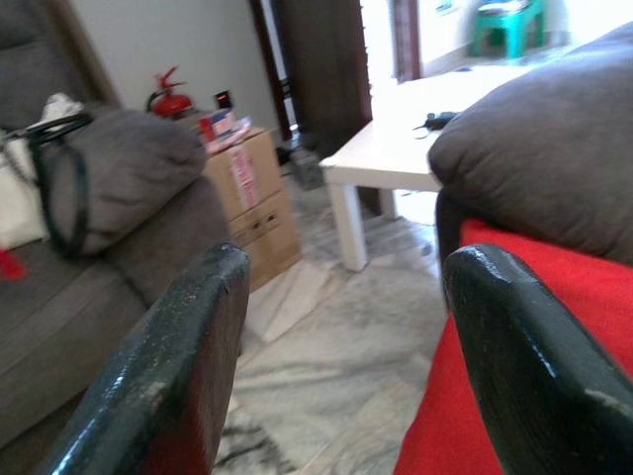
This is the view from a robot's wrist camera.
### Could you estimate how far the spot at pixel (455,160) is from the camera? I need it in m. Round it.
0.47

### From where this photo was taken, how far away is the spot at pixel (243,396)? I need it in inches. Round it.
35

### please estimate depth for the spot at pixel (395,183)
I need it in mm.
888

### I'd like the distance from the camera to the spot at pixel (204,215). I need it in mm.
776

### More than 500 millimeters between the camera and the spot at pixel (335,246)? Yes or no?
yes

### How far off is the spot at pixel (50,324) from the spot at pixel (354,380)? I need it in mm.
586

